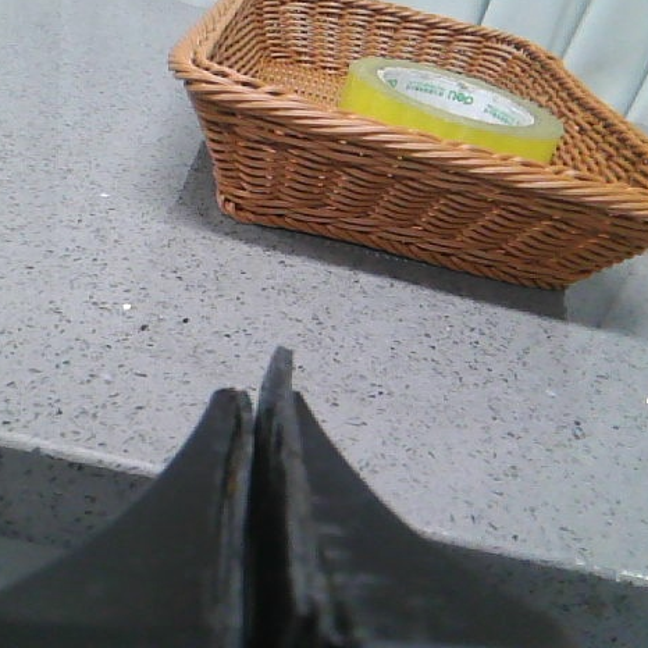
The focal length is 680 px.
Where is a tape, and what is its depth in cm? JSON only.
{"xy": [391, 99], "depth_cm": 30.9}
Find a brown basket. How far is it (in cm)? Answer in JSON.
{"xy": [301, 164], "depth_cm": 27.7}
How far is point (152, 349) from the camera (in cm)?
22.1
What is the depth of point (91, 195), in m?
0.30
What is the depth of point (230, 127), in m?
0.27
